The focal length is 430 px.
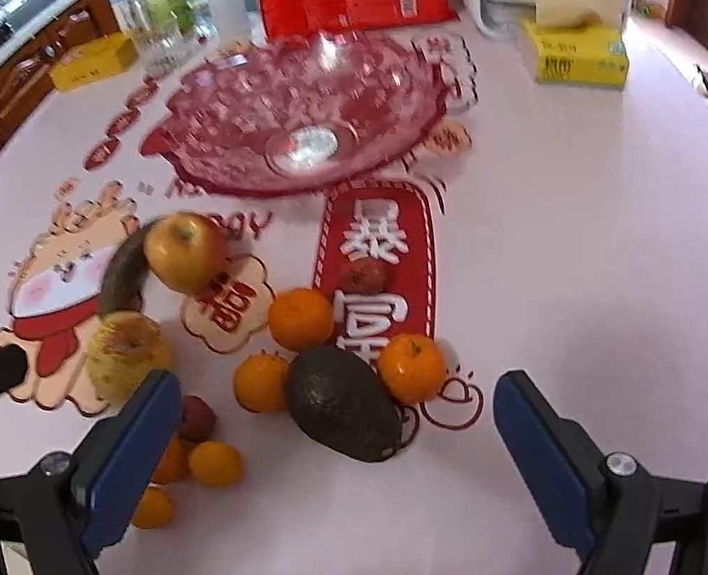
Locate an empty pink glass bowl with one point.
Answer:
(300, 110)

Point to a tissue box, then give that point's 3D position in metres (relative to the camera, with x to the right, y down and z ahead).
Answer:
[574, 53], at (0.271, -0.277, 0.412)

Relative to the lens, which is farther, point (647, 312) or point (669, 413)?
point (647, 312)

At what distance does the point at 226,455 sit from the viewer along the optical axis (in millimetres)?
246

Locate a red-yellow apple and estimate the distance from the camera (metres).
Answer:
(185, 251), 0.306 metres

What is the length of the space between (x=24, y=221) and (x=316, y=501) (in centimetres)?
49.0

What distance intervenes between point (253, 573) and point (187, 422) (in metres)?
0.110

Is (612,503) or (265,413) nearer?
(612,503)

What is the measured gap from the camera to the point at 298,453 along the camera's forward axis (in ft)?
0.877

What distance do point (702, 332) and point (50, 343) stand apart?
577 millimetres

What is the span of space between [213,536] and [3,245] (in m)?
0.449

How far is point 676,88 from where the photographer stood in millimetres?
439

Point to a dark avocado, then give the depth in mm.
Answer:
(343, 404), 236 mm

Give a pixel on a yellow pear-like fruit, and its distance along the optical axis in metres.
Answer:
(126, 349), 0.260 metres

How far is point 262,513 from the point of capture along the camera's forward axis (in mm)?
247

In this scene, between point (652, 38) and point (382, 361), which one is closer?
point (382, 361)

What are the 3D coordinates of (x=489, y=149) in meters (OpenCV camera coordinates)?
(0.136, -0.135, 0.399)

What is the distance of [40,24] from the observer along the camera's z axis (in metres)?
1.119

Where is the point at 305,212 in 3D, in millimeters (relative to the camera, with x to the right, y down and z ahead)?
(-44, -67, 378)

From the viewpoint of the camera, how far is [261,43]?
1.931 feet

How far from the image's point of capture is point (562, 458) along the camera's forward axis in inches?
3.25

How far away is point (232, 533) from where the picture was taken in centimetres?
24.0
